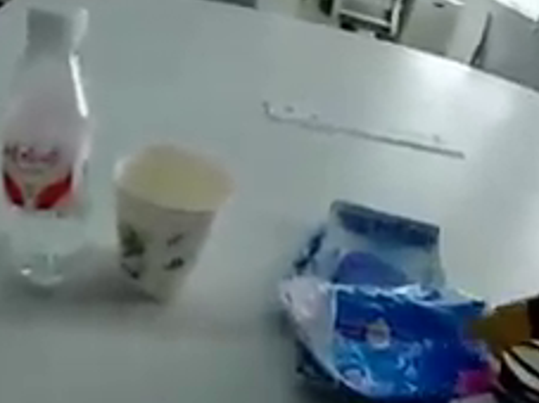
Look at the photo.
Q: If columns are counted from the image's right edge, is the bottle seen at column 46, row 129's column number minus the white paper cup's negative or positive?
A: positive
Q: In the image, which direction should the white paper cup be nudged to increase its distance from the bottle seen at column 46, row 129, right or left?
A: right
